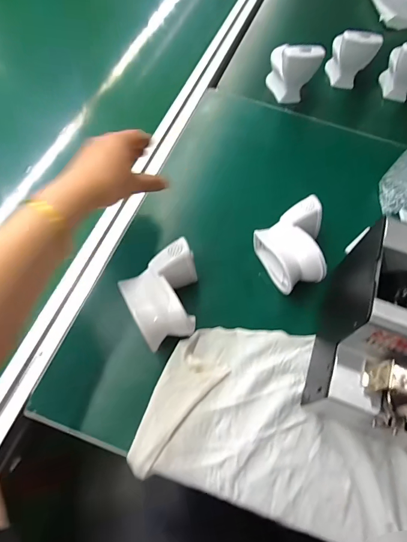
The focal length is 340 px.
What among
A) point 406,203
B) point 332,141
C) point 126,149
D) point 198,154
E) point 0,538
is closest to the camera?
point 0,538

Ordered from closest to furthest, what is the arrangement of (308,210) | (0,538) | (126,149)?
(0,538)
(126,149)
(308,210)

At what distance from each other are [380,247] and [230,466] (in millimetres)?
266

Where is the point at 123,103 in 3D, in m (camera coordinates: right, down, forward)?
(-0.371, -0.783, 1.609)

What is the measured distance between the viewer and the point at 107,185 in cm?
34.1

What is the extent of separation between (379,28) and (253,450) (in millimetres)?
916

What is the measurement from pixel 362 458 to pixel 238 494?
0.447 ft

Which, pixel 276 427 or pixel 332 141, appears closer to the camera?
pixel 276 427

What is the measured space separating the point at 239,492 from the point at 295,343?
0.570ft

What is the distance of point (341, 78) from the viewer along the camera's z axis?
2.154ft

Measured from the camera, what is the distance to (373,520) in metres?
0.34

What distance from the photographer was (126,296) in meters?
0.39

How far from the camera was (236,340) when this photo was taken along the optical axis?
1.384ft

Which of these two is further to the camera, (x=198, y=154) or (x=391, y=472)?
(x=198, y=154)

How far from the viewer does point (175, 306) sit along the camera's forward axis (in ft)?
1.22

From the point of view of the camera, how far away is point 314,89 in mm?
697

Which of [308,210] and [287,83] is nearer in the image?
[308,210]

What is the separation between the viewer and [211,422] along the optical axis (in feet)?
1.24

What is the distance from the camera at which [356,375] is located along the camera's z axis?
1.093ft

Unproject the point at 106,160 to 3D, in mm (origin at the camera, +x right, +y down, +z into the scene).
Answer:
(-95, -109, 339)

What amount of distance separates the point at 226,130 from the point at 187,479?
0.57 metres

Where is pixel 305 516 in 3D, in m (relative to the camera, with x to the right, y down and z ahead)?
(0.102, 0.246, 0.345)

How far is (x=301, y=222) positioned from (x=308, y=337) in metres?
0.15
